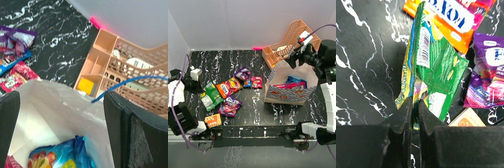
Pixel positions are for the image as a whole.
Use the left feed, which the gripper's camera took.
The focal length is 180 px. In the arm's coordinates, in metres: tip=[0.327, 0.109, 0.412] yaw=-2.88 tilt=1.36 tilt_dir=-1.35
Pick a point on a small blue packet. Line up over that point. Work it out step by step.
Small blue packet: at (5, 64)
Where the gripper would land: (38, 144)
Offset right in the image ≈ -0.116 m
Offset up in the image ≈ 0.220 m
Image right, in the arm's axes = (cos(yaw), sin(yaw)) = (cos(-2.88), sin(-2.88)) = (-0.966, -0.259)
Image up, in the arm's axes = (-sin(yaw), cos(yaw)) = (0.259, -0.966)
Move = offset right · image right + offset up · image up = -0.116 · (-0.966, -0.259) + 0.220 · (0.259, -0.966) = (0.169, -0.182) m
Target = tip + move = (0.327, 0.109) + (0.169, -0.182) = (0.496, -0.073) m
Length of the move = √(0.169² + (-0.182)²) = 0.248 m
Lined up already (within 0.02 m)? 0.248 ≥ 0.02, so no
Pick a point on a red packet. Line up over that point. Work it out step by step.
Red packet: at (17, 76)
Where the gripper would land: (38, 144)
Offset right in the image ≈ -0.077 m
Offset up in the image ≈ 0.189 m
Image right, in the arm's axes = (cos(yaw), sin(yaw)) = (cos(-2.88), sin(-2.88)) = (-0.966, -0.259)
Image up, in the arm's axes = (-sin(yaw), cos(yaw)) = (0.259, -0.966)
Move = offset right · image right + offset up · image up = -0.077 · (-0.966, -0.259) + 0.189 · (0.259, -0.966) = (0.123, -0.163) m
Target = tip + move = (0.327, 0.109) + (0.123, -0.163) = (0.450, -0.054) m
Length of the move = √(0.123² + (-0.163)²) = 0.204 m
Lined up already (within 0.02 m)? 0.204 ≥ 0.02, so no
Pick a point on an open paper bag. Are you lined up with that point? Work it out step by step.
Open paper bag: at (39, 117)
Where the gripper would land: (38, 144)
Offset right in the image ≈ -0.003 m
Offset up in the image ≈ 0.070 m
Image right, in the arm's axes = (cos(yaw), sin(yaw)) = (cos(-2.88), sin(-2.88)) = (-0.966, -0.259)
Image up, in the arm's axes = (-sin(yaw), cos(yaw)) = (0.259, -0.966)
Move = offset right · image right + offset up · image up = -0.003 · (-0.966, -0.259) + 0.070 · (0.259, -0.966) = (0.021, -0.067) m
Target = tip + move = (0.327, 0.109) + (0.021, -0.067) = (0.348, 0.042) m
Length of the move = √(0.021² + (-0.067)²) = 0.070 m
Lined up (within 0.02 m)? 0.070 ≥ 0.02, so no
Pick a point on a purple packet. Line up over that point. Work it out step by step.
Purple packet: at (13, 38)
Where the gripper would land: (38, 144)
Offset right in the image ≈ -0.097 m
Offset up in the image ≈ 0.275 m
Image right, in the arm's axes = (cos(yaw), sin(yaw)) = (cos(-2.88), sin(-2.88)) = (-0.966, -0.259)
Image up, in the arm's axes = (-sin(yaw), cos(yaw)) = (0.259, -0.966)
Move = offset right · image right + offset up · image up = -0.097 · (-0.966, -0.259) + 0.275 · (0.259, -0.966) = (0.165, -0.241) m
Target = tip + move = (0.327, 0.109) + (0.165, -0.241) = (0.492, -0.132) m
Length of the move = √(0.165² + (-0.241)²) = 0.292 m
Lined up already (within 0.02 m)? 0.292 ≥ 0.02, so no
